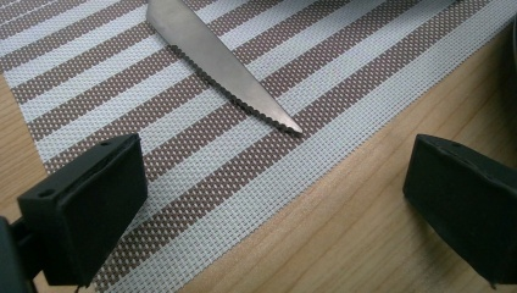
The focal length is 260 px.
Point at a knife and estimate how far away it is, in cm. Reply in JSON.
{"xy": [174, 21], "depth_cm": 13.3}
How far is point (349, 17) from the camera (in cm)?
13.1
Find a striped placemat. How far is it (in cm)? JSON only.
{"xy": [346, 57], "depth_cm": 12.1}
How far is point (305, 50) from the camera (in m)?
0.123
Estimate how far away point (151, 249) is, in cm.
9.0
